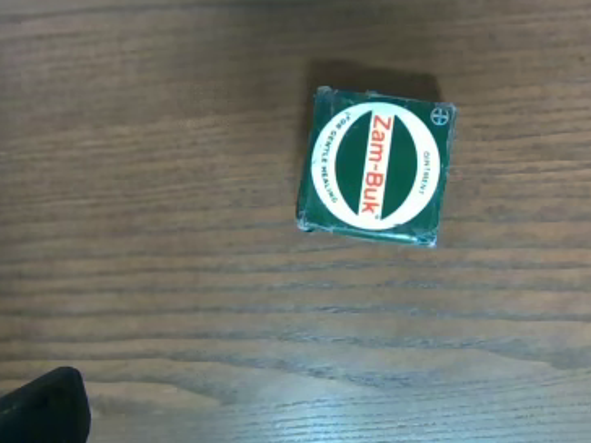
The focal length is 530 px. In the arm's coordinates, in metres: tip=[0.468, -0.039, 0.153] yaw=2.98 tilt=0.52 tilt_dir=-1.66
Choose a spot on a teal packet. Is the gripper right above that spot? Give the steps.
Teal packet: at (374, 180)
Spot straight below the gripper: (346, 301)
Error right in the picture ≈ 0.012 m
Error up in the picture ≈ 0.056 m
Picture right, in the arm's axes = (cos(yaw), sin(yaw)) = (cos(2.98), sin(2.98)) = (-0.987, 0.161)
Picture up, in the arm's axes = (-sin(yaw), cos(yaw)) = (-0.161, -0.987)
Move = error right × picture right + error up × picture up = 0.012 × (-0.987, 0.161) + 0.056 × (-0.161, -0.987) = (-0.021, -0.053) m
New position = tip + move = (0.468, -0.039) + (-0.021, -0.053) = (0.447, -0.092) m
Length of the move = √((-0.021)² + (-0.053)²) = 0.057 m
Lined up (within 0.02 m)? 0.057 ≥ 0.02, so no
